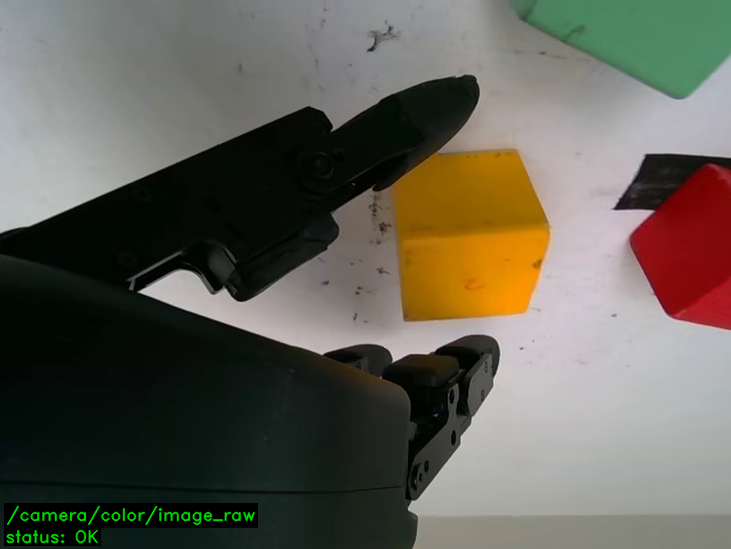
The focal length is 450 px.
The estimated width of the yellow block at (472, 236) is 5.0cm.
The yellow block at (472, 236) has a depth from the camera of 14.8cm.
